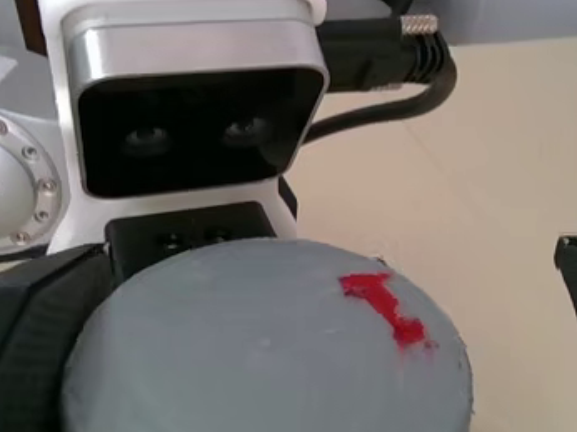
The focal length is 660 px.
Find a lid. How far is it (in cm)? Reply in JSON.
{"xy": [265, 409], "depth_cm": 6.8}
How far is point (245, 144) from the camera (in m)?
0.124
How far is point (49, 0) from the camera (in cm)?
10.3
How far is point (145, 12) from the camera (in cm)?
10.3
